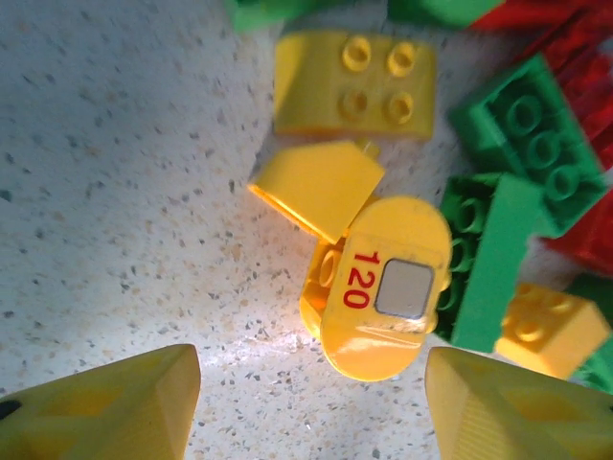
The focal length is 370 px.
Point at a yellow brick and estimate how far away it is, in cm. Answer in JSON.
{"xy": [341, 81], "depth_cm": 12.3}
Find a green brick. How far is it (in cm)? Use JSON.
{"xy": [490, 211], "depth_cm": 12.9}
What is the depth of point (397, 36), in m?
0.146
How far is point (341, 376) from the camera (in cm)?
15.6
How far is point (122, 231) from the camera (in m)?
0.130
